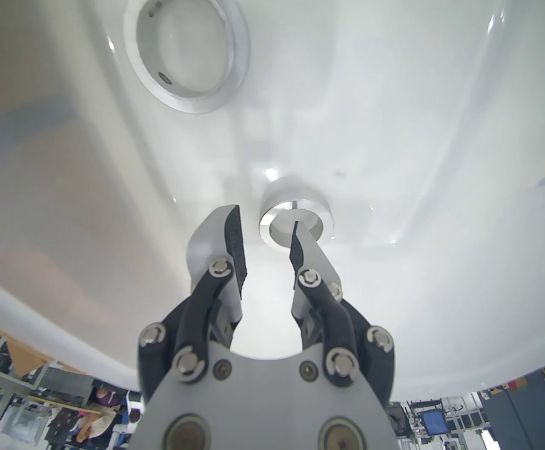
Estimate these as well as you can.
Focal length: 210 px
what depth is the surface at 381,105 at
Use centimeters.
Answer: 9.6 cm
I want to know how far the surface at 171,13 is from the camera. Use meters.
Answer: 0.075 m
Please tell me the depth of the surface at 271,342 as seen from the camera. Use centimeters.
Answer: 31.4 cm
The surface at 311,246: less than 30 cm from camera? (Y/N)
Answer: Y
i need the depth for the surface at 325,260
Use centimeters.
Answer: 10.0 cm
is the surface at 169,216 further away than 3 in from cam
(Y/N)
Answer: Y
